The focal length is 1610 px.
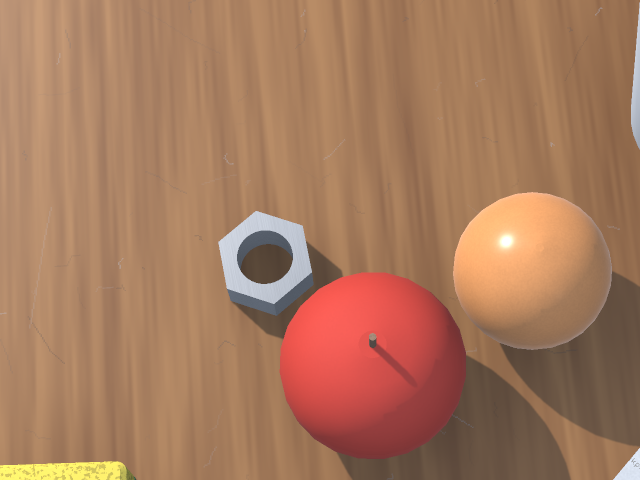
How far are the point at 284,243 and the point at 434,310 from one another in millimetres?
79

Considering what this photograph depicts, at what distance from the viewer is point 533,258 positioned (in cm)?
55.2

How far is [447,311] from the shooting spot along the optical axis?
563 millimetres

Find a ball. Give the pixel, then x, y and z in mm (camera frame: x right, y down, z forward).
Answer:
(532, 271), at (73, 11, 552)

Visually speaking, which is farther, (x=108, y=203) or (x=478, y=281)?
(x=108, y=203)

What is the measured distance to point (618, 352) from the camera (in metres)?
0.599

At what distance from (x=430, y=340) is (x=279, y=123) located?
0.129 metres

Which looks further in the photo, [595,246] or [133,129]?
[133,129]

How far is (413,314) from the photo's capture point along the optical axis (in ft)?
1.795

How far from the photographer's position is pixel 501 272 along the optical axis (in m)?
0.555

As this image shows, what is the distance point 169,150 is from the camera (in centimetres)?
62.9

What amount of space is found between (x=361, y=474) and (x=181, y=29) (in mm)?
193

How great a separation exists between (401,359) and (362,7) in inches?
6.72

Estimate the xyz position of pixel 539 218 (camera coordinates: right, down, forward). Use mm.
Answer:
(76, -7, 559)

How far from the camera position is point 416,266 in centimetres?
61.1

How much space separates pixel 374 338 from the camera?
53.0 centimetres

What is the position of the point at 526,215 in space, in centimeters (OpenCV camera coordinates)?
(7.2, -0.9, 56.0)
